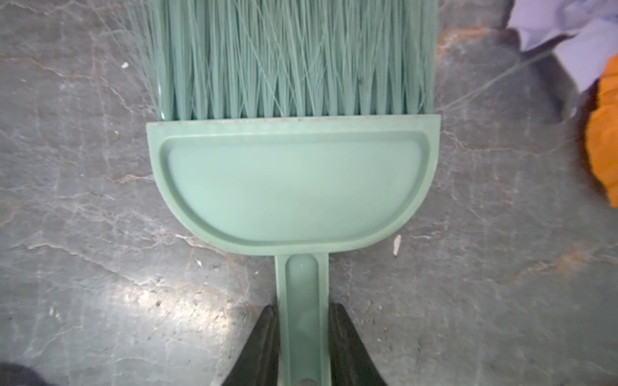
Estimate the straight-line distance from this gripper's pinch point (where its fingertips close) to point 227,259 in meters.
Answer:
0.04

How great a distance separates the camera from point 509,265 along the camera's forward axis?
3.99 inches

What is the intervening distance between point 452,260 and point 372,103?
7.7 cm

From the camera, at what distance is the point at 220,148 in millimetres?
87

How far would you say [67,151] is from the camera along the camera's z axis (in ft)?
0.31

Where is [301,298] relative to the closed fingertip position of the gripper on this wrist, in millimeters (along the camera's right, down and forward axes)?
(1, -7, -1)

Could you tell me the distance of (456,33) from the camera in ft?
0.33

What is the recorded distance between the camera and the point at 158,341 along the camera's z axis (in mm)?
96

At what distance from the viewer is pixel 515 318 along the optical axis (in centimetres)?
10.1

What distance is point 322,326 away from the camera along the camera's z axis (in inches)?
3.63

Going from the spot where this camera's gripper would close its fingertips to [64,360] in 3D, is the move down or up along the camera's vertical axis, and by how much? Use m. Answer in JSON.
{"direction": "down", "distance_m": 0.019}

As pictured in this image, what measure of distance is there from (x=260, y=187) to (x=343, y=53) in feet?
0.20

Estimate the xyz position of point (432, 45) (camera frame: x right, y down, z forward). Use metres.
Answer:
(0.060, -0.063, 0.098)

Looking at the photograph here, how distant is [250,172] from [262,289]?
5.0 centimetres

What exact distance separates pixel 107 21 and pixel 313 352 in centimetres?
16.3

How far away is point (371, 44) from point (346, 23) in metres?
0.01

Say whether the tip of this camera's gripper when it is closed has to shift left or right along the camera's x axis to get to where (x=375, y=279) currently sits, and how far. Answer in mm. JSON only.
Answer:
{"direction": "right", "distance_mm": 35}

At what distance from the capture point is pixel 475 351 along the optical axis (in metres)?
0.10

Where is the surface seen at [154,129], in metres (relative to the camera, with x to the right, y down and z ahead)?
(-0.059, -0.023, 0.086)

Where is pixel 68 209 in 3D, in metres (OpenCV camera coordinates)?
(-0.102, 0.007, 0.095)

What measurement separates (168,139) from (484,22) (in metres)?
0.15

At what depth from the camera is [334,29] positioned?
0.09 metres
